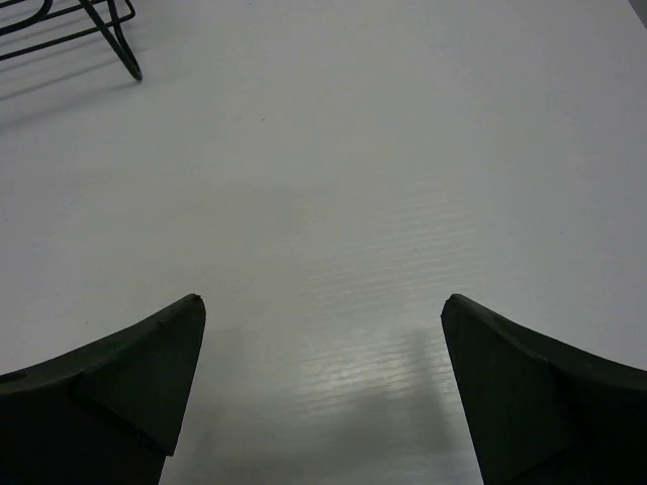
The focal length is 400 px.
Question: i need the depth for the point at (93, 419)
Answer: about 3.0 inches

Question: Tell which is farther away: the point at (308, 66) or the point at (463, 357).
Answer: the point at (308, 66)

Question: Depth to the point at (265, 102), please.
Answer: about 9.6 inches

Question: Out of the point at (125, 258) and the point at (48, 22), which is closer in?
Answer: the point at (125, 258)

Question: Camera-to-point at (386, 130) range?
Answer: about 9.0 inches

Question: Between the point at (93, 419) and the point at (265, 102), what's the distance?
Answer: about 8.1 inches

Question: I'm wondering how far the point at (463, 357) is from the point at (48, 22).
Answer: about 13.7 inches

